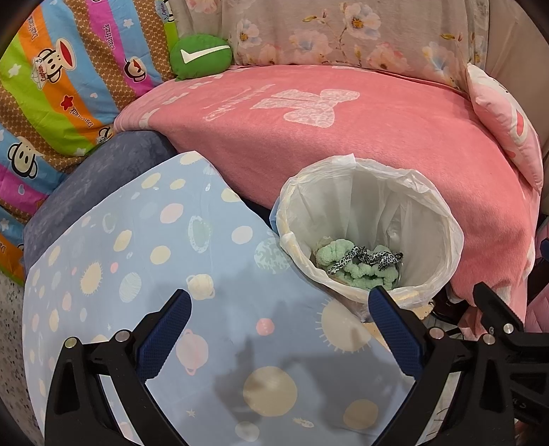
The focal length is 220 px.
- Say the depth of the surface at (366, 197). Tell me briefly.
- Seen from the camera, the surface at (366, 197) lies at a depth of 35.9 cm.
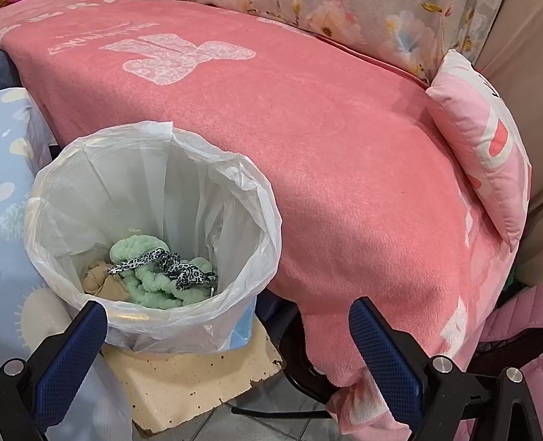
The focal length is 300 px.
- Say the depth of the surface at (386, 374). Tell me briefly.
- Seen from the camera, the surface at (386, 374) lies at a depth of 8.0 cm.
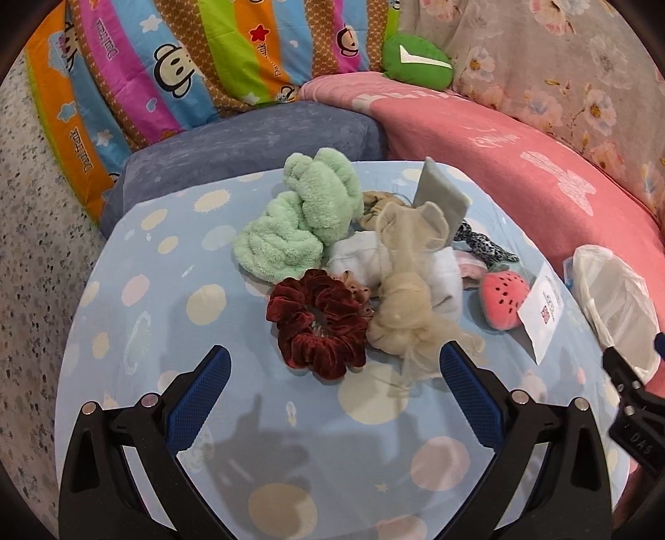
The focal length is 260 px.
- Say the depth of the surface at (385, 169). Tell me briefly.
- Seen from the camera, the surface at (385, 169) lies at a depth of 40.7 cm.
